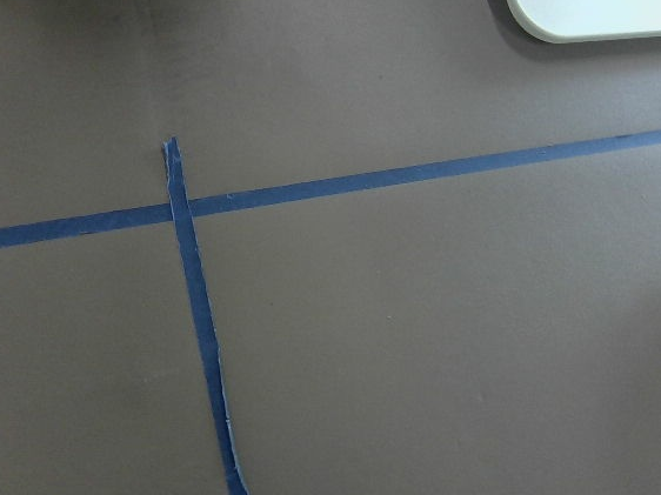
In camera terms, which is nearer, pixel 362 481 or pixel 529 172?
pixel 362 481

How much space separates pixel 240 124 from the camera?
1.024ft

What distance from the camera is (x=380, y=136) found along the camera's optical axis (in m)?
0.33

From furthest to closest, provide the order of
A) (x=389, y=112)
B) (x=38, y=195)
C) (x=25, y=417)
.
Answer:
(x=389, y=112)
(x=38, y=195)
(x=25, y=417)

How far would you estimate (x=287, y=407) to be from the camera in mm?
283

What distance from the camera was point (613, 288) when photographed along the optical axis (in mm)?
349

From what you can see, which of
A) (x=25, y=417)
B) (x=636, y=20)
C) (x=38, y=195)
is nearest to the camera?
(x=25, y=417)

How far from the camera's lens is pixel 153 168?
0.29 meters

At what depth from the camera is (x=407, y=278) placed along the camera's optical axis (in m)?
0.32

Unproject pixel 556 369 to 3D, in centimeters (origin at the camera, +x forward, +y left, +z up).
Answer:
(32.6, -13.5, -7.3)

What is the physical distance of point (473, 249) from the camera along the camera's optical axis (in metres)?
0.33

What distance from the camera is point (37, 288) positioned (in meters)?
0.27

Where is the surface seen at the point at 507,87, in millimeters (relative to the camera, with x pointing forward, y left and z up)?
(365, -118, 107)

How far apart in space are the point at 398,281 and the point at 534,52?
7.72 inches

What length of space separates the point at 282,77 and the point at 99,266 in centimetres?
15.0

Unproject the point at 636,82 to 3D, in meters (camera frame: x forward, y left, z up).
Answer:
(0.395, -0.222, 0.119)

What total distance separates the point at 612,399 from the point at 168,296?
26.6cm

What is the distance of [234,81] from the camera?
1.040ft

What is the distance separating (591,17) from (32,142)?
0.37m

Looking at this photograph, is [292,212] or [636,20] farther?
[636,20]

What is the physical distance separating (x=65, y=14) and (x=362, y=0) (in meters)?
0.18

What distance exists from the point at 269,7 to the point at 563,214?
0.743 ft

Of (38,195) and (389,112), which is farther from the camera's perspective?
(389,112)
